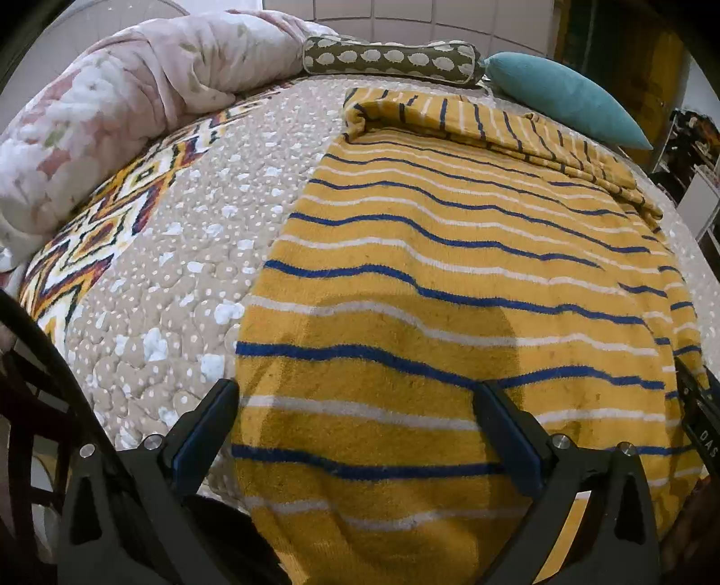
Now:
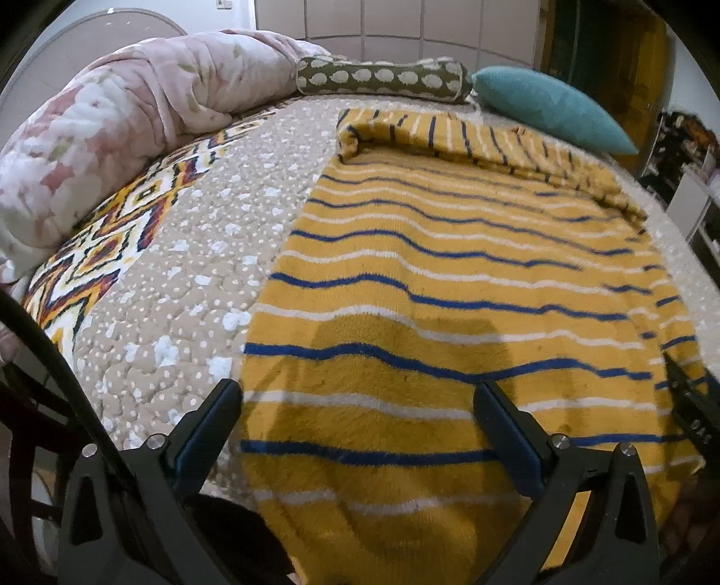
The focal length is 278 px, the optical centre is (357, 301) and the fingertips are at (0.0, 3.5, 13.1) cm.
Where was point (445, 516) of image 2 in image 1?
[443, 530]
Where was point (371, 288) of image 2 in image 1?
[375, 281]
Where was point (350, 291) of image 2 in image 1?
[352, 284]
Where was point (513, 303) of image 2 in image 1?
[528, 301]
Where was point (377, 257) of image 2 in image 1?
[383, 246]
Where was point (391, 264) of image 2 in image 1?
[398, 254]
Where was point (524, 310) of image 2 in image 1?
[539, 309]
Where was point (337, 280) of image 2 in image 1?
[338, 270]
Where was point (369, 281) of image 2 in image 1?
[373, 273]
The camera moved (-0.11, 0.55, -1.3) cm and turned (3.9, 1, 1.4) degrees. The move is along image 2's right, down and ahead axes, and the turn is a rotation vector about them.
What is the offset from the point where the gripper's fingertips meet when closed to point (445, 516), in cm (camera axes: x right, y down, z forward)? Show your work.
In image 1: (443, 530)
Lens distortion: too large to triangulate
Depth by eye ≈ 8.0 cm
Right of the camera ≈ 3.4 cm
Down from the camera ≈ 8.4 cm
From the fingertips = (right, down, depth) - fingertips = (3.4, 8.4, 8.0) - (0.0, 3.5, 13.1) = (3.4, 4.9, -5.1) cm
Is that point where the fingertips would close? no
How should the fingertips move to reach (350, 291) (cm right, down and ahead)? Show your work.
In image 1: (352, 284)
Lens distortion: small
With the camera's turn undone = (352, 284) rotated by (-3.9, -1, -1.4) degrees = (347, 303)
Parallax in y = 303 - 291 = 12 px
Pixels from centre = 303 - 301 = 2 px
Depth = (focal length * move down - pixels from centre * move ahead) / parallax = (278 * 0.55 - 2 * (-1.3)) / 12 = (152.9 - (-2.6)) / 12 = 155.5 / 12 = 13.0 cm
Right of the camera = (x - centre x) * depth / focal length = (350 - 357) * 13.0 / 278 = -0.3 cm
Down from the camera = (y - centre y) * depth / focal length = (291 - 301) * 13.0 / 278 = -0.5 cm
From the fingertips = (right, down, depth) - fingertips = (-0.3, -0.5, 13.0) - (0.0, 3.5, 13.1) = (-0.3, -4.0, -0.1) cm
Is that point where the fingertips would close? no
